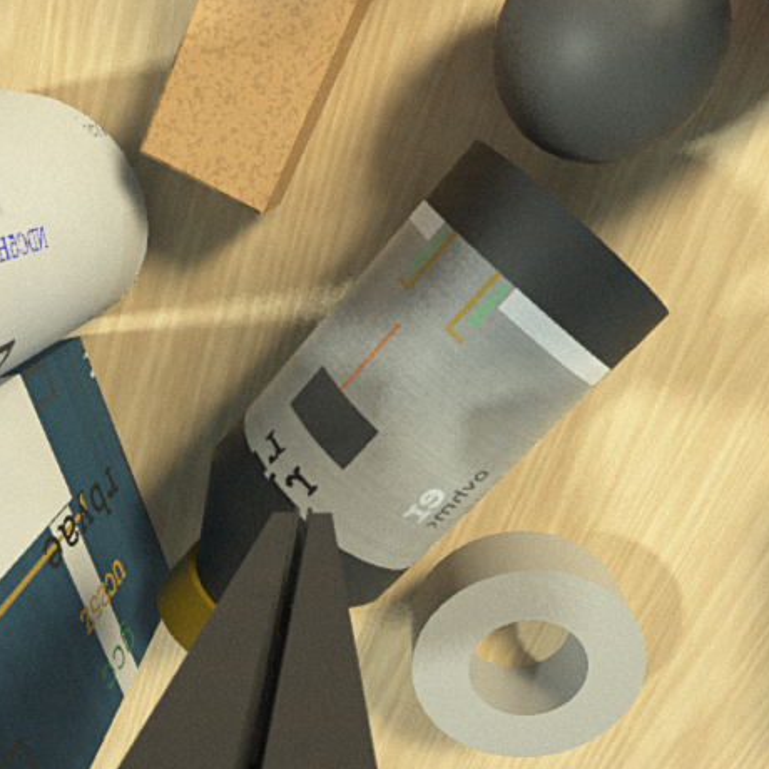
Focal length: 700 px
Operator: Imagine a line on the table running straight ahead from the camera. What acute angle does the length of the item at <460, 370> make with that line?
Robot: 39 degrees
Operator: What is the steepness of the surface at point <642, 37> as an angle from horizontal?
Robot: 5 degrees
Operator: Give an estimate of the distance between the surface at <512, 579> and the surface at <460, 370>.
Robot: 7.7 cm
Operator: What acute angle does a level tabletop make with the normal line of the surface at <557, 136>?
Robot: 26 degrees
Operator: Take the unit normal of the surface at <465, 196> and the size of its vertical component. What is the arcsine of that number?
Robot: 31 degrees
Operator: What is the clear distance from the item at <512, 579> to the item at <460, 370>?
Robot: 2.0 cm
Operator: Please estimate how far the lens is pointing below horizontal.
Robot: 71 degrees
